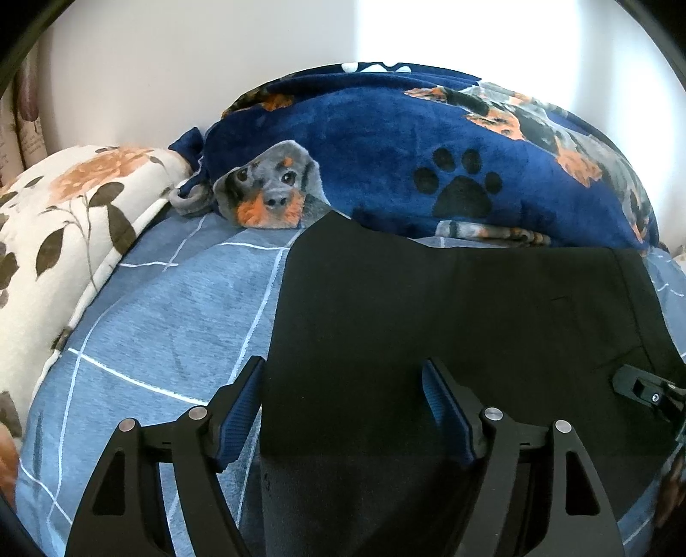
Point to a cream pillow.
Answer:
(64,223)

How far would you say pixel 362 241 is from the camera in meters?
0.16

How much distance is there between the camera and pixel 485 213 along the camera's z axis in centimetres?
19.0

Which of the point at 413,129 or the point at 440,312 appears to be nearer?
the point at 440,312

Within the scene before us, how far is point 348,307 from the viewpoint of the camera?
0.420 ft

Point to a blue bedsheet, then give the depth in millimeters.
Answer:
[171,326], 149 millimeters

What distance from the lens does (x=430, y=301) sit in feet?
0.45

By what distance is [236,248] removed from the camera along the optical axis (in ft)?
0.64

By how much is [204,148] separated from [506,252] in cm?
37.5

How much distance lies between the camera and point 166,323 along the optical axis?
0.15 metres

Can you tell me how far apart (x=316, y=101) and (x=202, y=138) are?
8.99 inches

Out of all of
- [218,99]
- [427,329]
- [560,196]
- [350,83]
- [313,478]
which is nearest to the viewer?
[313,478]

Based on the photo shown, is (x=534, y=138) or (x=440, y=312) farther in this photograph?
(x=534, y=138)

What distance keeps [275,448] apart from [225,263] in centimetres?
14.2

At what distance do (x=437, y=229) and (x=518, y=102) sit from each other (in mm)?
246

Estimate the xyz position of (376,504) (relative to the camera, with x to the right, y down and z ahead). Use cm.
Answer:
(1.2, 8.1, 7.4)

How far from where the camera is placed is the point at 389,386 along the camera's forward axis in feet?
0.35

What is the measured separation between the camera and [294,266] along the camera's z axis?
0.473 ft

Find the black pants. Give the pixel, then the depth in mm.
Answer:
(450,326), 128 mm

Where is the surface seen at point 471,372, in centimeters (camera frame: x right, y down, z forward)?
(6.1, 4.0, 11.2)

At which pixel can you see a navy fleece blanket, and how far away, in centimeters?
[386,150], 18.6 centimeters
